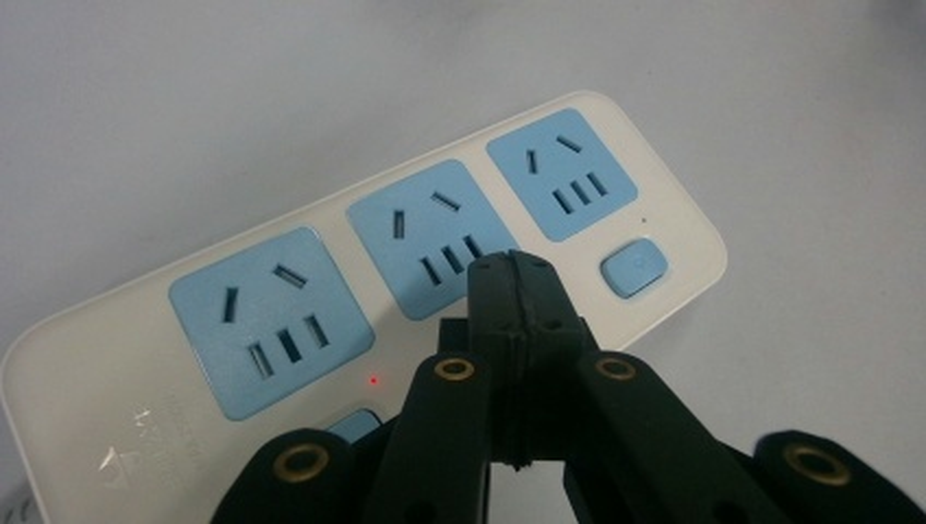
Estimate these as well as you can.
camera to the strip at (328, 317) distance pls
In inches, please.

4.2 in.

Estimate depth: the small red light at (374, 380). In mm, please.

104 mm.

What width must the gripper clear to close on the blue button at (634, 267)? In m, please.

0.013 m.

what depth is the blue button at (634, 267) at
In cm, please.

12.6 cm.

